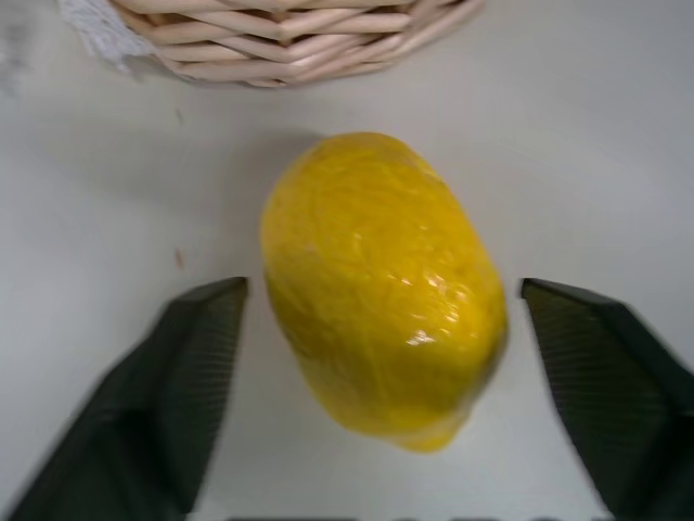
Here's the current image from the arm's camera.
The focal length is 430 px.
### Would you say the yellow lemon is wider than 100 mm?
No

### What is the real-world size of the yellow lemon at its longest in millimetres?
69 mm

### From this vantage point, how far off is the yellow lemon in millimetres?
79 mm

